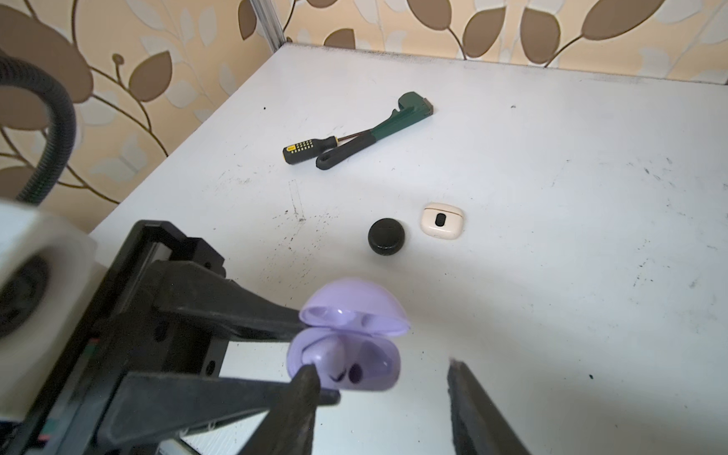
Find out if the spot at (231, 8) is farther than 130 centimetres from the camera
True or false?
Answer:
false
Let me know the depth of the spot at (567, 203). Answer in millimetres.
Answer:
The camera is 355 millimetres from the spot at (567, 203).
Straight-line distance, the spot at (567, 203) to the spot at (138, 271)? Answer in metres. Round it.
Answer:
Around 0.44 metres, point to point.
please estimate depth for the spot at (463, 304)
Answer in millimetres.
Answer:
317 millimetres or so.
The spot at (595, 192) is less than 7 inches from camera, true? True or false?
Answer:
false
